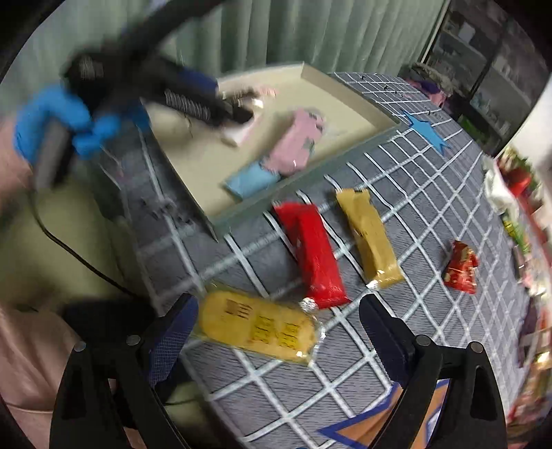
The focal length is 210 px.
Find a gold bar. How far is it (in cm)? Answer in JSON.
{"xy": [369, 238], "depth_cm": 16.2}
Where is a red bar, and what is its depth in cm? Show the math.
Location: (316, 252)
Edges: (296, 260), (331, 246)
Apparent span = √((331 − 296)² + (260 − 246)²) = 38 px
Physical span ≈ 2.7 cm
Distance = focal length × physical span / apparent span = 210 × 2.7 / 38 = 14.9 cm
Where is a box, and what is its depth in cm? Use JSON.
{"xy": [348, 93], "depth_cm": 26.5}
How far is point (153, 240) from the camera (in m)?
0.154
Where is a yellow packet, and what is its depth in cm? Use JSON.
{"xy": [259, 326], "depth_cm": 12.6}
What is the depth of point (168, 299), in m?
0.138
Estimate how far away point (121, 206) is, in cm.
16.3
